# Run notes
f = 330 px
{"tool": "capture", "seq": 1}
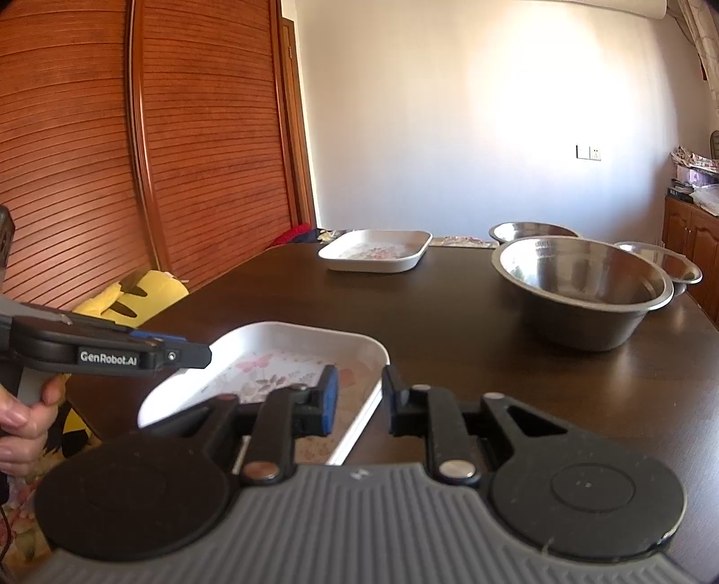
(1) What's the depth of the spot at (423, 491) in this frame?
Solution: approximately 0.05 m
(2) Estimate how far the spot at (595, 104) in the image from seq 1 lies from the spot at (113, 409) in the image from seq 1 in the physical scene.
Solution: approximately 2.35 m
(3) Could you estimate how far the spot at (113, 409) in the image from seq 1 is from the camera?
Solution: approximately 0.21 m
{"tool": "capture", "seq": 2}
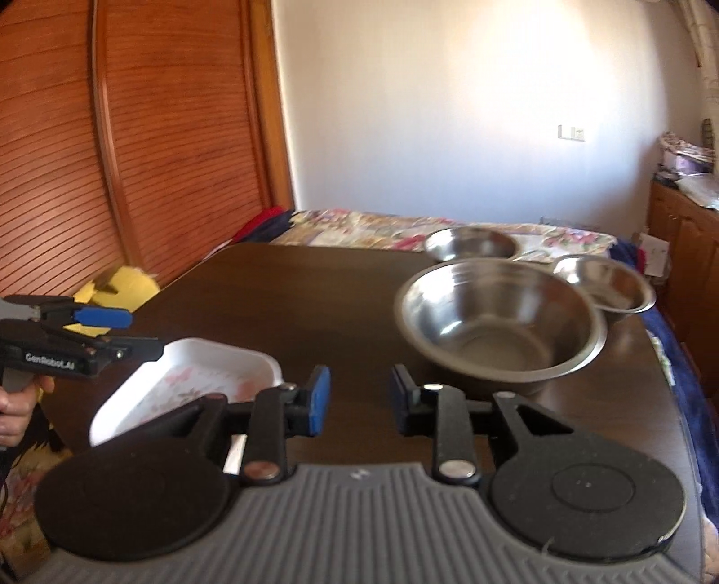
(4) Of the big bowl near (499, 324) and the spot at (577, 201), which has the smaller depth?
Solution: the big bowl near (499, 324)
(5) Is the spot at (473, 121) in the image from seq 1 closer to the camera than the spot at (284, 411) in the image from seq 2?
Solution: no
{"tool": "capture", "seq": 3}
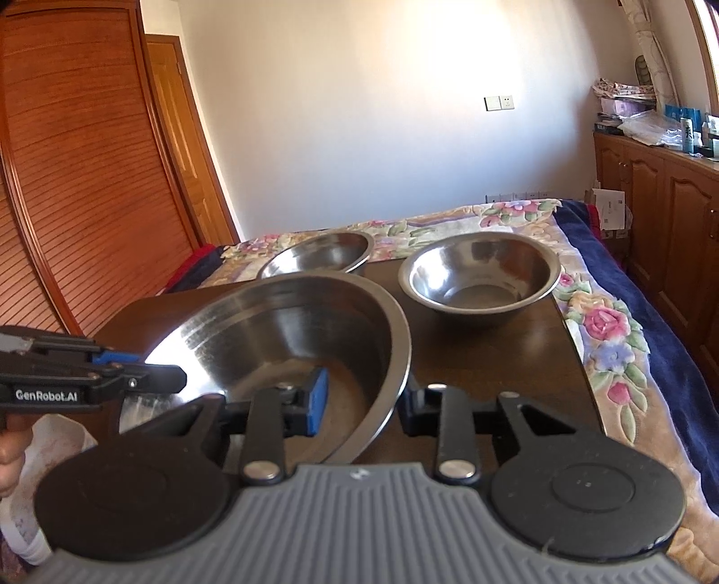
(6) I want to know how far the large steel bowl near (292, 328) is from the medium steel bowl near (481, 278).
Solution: approximately 0.17 m
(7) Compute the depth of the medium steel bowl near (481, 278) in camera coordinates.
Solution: approximately 0.28 m
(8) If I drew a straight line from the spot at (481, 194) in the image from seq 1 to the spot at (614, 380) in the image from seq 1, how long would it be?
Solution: approximately 1.98 m
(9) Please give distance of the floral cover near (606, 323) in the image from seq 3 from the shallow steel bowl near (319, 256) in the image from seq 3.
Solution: approximately 0.57 m
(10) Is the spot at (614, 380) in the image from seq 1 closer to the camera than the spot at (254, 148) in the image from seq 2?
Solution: yes
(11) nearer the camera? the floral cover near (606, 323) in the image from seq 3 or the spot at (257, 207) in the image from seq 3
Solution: the floral cover near (606, 323) in the image from seq 3
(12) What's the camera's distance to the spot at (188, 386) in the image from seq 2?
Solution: approximately 0.26 m
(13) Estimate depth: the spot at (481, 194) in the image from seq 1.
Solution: approximately 1.95 m
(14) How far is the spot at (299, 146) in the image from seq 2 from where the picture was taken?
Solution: approximately 2.25 m
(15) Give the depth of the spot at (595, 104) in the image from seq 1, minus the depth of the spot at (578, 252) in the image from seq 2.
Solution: 0.35 m
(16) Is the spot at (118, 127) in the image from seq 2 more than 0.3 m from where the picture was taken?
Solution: yes
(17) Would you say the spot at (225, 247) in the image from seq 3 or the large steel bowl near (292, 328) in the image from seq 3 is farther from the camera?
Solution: the spot at (225, 247) in the image from seq 3
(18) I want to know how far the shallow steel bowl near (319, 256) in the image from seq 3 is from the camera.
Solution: approximately 0.38 m
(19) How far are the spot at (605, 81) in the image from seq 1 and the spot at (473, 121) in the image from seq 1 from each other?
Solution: approximately 0.96 m
